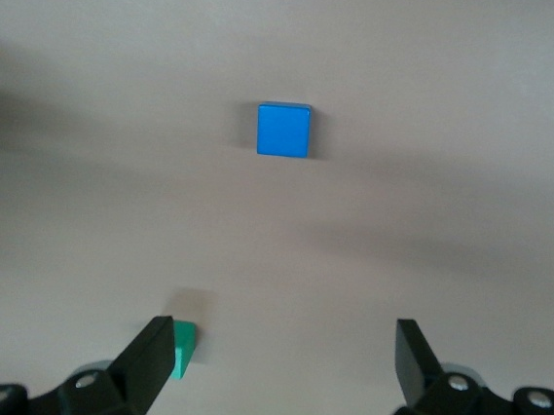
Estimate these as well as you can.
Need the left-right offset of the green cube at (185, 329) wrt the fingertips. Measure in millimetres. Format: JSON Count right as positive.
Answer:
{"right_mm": -154}
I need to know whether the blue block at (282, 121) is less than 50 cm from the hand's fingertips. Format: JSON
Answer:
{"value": true}
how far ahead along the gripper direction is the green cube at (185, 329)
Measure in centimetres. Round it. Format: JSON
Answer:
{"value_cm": 31}
